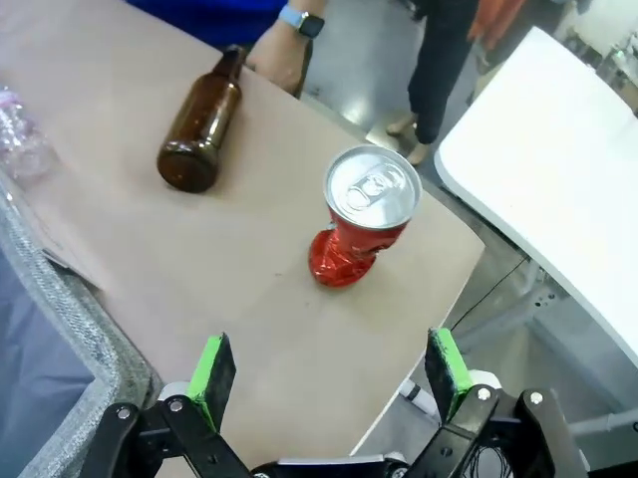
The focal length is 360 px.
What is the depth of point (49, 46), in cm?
36.8
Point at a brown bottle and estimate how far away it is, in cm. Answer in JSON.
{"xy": [189, 153], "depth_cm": 26.3}
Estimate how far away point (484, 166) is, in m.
0.43
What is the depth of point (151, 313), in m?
0.24
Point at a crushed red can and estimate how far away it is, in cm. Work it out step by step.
Pixel: (371, 186)
Endpoints: (329, 210), (404, 228)
Apparent span = √((404 − 329)² + (228 − 210)²) = 77 px
True span ≈ 4.0 cm
Distance from the camera = focal length × true span ÷ apparent span = 360 × 4.0 ÷ 77 = 18.7 cm
